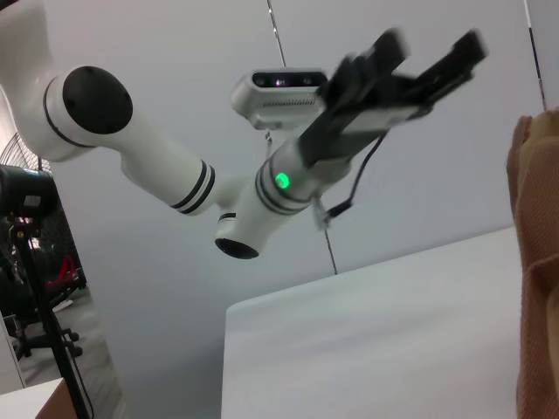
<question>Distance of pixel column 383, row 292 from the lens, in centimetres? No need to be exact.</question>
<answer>~72 cm</answer>
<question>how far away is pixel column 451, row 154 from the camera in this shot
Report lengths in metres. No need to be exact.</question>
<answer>~0.89 m</answer>
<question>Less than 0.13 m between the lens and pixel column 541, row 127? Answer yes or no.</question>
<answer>no</answer>
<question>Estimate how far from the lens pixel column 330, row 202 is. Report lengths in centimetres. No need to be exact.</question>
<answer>~88 cm</answer>
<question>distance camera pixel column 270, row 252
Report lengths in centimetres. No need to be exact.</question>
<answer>~87 cm</answer>
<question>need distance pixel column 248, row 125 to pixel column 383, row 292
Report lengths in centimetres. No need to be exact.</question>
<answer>~34 cm</answer>
